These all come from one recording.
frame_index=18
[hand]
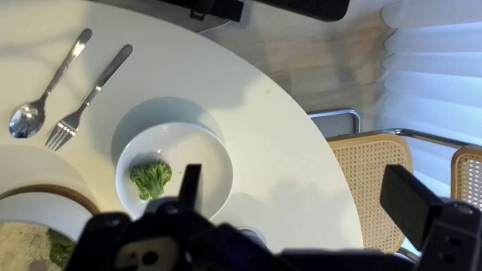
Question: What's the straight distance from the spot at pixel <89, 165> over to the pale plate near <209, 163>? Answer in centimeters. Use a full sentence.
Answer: The straight-line distance between the spot at pixel <89, 165> and the pale plate near <209, 163> is 19.0 cm.

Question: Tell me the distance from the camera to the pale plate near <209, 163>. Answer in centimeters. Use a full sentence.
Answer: The camera depth at the pale plate near <209, 163> is 56.0 cm.

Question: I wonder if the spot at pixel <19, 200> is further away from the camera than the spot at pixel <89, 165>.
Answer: no

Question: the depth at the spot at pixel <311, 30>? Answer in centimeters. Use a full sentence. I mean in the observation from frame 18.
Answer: Measured from the camera, the spot at pixel <311, 30> is 144.5 cm away.

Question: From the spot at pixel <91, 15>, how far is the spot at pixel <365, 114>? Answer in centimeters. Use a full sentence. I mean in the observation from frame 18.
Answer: The distance from the spot at pixel <91, 15> to the spot at pixel <365, 114> is 141.0 cm.

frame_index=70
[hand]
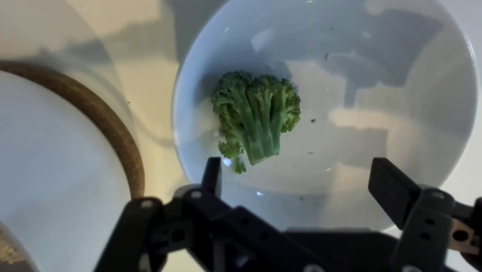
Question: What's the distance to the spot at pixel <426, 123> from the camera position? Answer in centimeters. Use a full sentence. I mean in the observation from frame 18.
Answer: The camera is separated from the spot at pixel <426, 123> by 134.1 cm.

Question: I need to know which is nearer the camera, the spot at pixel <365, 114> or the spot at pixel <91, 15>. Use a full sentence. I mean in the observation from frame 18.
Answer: Of the spot at pixel <365, 114> and the spot at pixel <91, 15>, the one in front from the camera's view is the spot at pixel <91, 15>.

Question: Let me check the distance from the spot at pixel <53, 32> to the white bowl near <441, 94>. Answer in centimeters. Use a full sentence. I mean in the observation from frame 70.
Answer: Taking depth into account, the spot at pixel <53, 32> and the white bowl near <441, 94> are 26.6 cm apart.

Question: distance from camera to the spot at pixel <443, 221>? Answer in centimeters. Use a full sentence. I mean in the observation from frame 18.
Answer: The camera sees the spot at pixel <443, 221> at a depth of 10.6 cm.

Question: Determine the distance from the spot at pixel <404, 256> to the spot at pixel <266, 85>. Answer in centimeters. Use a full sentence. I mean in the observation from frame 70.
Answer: Measured in 3D, the distance from the spot at pixel <404, 256> to the spot at pixel <266, 85> is 13.2 cm.

